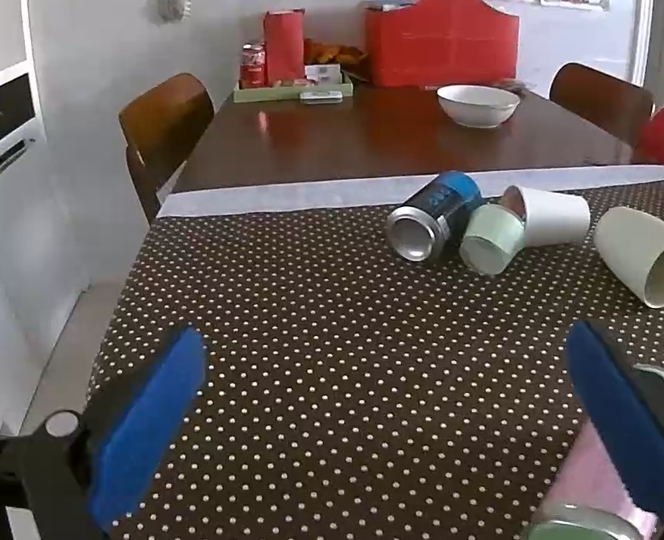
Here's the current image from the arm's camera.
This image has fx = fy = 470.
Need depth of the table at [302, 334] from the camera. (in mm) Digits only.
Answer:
405
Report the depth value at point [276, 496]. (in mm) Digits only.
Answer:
279
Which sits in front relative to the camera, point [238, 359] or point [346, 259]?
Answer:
point [238, 359]
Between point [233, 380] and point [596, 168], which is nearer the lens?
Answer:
point [233, 380]
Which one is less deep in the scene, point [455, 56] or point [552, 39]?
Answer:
point [455, 56]
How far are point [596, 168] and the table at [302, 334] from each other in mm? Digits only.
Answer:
590
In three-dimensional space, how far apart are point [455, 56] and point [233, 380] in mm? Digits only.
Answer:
1093
